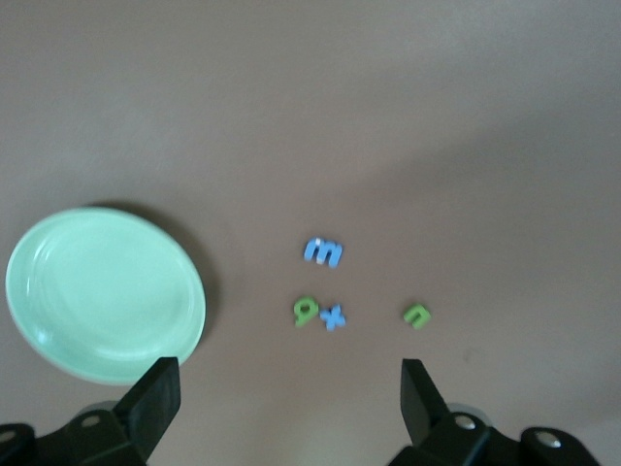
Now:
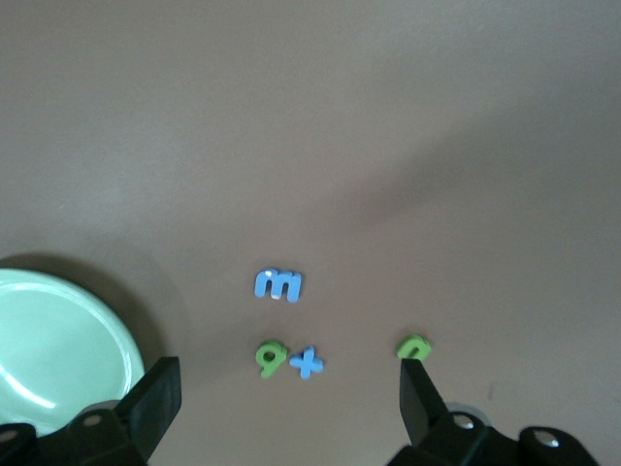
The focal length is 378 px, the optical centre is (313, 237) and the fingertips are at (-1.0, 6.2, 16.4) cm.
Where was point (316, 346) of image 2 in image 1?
[342, 304]
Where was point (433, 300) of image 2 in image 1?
[436, 277]
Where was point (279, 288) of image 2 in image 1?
[324, 255]
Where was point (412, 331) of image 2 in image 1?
[417, 300]
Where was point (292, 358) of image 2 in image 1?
[322, 312]
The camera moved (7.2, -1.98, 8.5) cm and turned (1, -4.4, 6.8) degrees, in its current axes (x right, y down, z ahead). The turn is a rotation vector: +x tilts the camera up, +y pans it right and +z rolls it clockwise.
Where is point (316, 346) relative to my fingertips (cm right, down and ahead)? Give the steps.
In image 1: (342, 304)
Lens distortion: small
Without the rotation = (342, 304) rotated by (-1, 4.4, -6.8) degrees = (380, 306)
Parallax in x = 380 - 316 = 64 px
Pixels from centre = 380 - 313 = 67 px
Depth = (focal length * move right - pixels from centre * move ahead) / parallax = (378 * 7.2 - 67 * 8.5) / 64 = (2721.6 - 569.5) / 64 = 2152.1 / 64 = 33.6 cm
Right of the camera = (x - centre x) * depth / focal length = (316 - 313) * 33.6 / 378 = 0.3 cm
Down from the camera = (y - centre y) * depth / focal length = (346 - 237) * 33.6 / 378 = 9.7 cm
Offset = (right, down, depth) - fingertips = (0.3, 9.7, 33.6) - (-1.0, 6.2, 16.4) = (1.3, 3.5, 17.2) cm
Between the fingers? no
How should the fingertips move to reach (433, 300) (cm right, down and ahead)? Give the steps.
In image 1: (436, 277)
Lens distortion: small
Without the rotation = (436, 277) rotated by (-1, 4.4, -6.8) degrees = (474, 268)
Parallax in x = 474 - 433 = 41 px
Pixels from centre = 474 - 313 = 161 px
Depth = (focal length * move right - pixels from centre * move ahead) / parallax = (378 * 7.2 - 161 * 8.5) / 41 = (2721.6 - 1368.5) / 41 = 1353.1 / 41 = 33.0 cm
Right of the camera = (x - centre x) * depth / focal length = (433 - 313) * 33.0 / 378 = 10.5 cm
Down from the camera = (y - centre y) * depth / focal length = (300 - 237) * 33.0 / 378 = 5.5 cm
Offset = (right, down, depth) - fingertips = (10.5, 5.5, 33.0) - (-1.0, 6.2, 16.4) = (11.5, -0.7, 16.6) cm
Between the fingers? no
